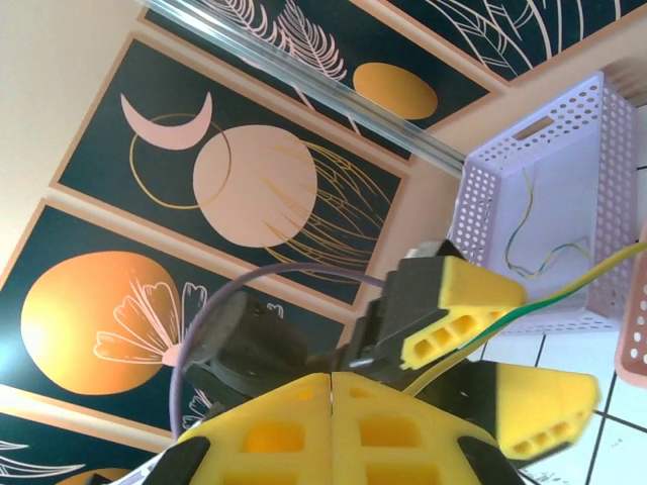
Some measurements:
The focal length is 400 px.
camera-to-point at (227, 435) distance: 6.4 centimeters
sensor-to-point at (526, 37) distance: 54.7 centimeters
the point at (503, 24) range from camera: 54.0 centimeters
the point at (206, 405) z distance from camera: 75.0 centimeters
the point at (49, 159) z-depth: 69.7 centimeters
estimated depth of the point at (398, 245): 90.0 centimeters
